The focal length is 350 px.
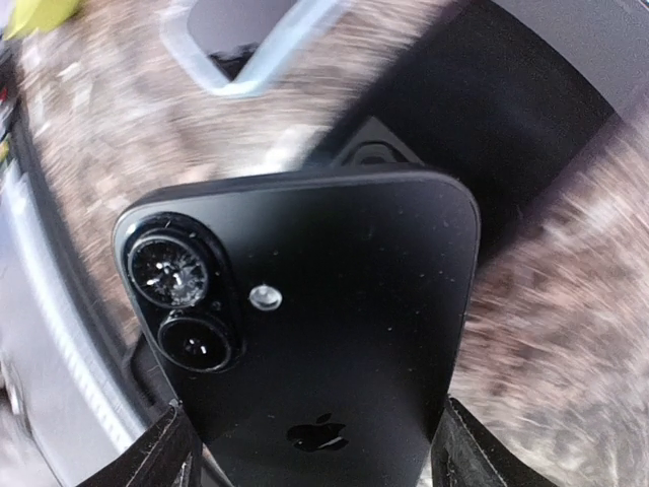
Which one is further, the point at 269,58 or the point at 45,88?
the point at 45,88

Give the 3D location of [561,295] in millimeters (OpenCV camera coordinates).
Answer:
(86, 18, 99)

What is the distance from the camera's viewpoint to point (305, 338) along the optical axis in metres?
0.07

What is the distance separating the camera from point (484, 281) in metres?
0.11

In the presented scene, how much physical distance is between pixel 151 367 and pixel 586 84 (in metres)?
0.26

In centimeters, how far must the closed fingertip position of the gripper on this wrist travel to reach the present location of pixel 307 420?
1.3

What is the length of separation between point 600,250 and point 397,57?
10.2cm

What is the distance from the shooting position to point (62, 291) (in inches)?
9.78

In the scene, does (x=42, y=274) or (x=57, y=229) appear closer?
(x=57, y=229)

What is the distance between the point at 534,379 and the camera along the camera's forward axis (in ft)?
0.34

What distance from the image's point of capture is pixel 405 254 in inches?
2.50

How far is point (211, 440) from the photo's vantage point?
88 millimetres

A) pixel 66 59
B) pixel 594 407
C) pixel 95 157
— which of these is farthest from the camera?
pixel 66 59

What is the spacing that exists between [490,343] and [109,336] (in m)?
0.24

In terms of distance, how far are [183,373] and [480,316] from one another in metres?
0.10

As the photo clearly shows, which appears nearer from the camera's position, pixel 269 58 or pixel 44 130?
pixel 269 58

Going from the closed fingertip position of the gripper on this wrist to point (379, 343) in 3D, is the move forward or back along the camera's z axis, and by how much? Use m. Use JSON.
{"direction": "back", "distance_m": 0.021}

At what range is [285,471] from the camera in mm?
94

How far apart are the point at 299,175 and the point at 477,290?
83mm

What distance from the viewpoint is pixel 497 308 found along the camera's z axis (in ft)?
0.36

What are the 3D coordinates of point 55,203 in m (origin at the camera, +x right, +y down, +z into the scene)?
(-0.227, -0.036, 0.244)

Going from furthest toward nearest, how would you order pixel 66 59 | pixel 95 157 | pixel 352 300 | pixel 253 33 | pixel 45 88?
pixel 45 88
pixel 66 59
pixel 95 157
pixel 253 33
pixel 352 300

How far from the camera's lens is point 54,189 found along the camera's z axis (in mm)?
244

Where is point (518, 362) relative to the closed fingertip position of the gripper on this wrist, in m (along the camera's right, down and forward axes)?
(0.074, -0.009, 0.014)

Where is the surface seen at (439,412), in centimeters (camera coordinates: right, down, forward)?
(3.4, 4.6, 8.3)

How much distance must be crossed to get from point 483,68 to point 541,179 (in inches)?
1.61

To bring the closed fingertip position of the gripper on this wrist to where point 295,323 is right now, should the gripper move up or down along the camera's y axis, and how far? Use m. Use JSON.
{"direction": "up", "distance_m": 0.036}
